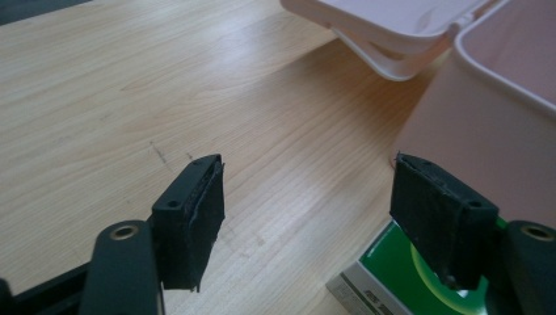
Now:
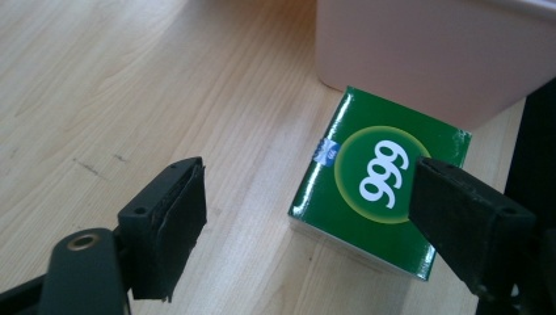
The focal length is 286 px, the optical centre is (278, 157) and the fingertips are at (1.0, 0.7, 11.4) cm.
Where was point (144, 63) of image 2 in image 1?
[242, 91]
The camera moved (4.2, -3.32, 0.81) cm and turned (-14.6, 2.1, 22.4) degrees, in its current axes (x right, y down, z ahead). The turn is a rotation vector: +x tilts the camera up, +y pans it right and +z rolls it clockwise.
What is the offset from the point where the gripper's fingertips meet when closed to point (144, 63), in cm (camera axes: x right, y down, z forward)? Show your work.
Match in image 1: (242, 91)
Lens distortion: small
Corrected for the turn = (242, 91) rotated by (14.6, -2.1, -22.4) degrees = (188, 32)
Disparity in x = 188 - 144 = 44 px
Pixels from centre = 188 - 278 = -90 px
Depth = (focal length × move right - pixels from centre × move ahead) / disparity = (286 × 4.2 - (-90) × 0.81) / 44 = (1201.2 - (-72.9)) / 44 = 1274.1 / 44 = 29.0 cm
Right of the camera = (x - centre x) × depth / focal length = (144 - 278) × 29.0 / 286 = -13.6 cm
Down from the camera = (y - centre y) × depth / focal length = (63 - 157) × 29.0 / 286 = -9.5 cm
From the fingertips = (right, down, depth) - fingertips = (-13.6, -9.5, 29.0) - (1.0, 0.7, 11.4) = (-14.6, -10.2, 17.6) cm
Between the fingers? no
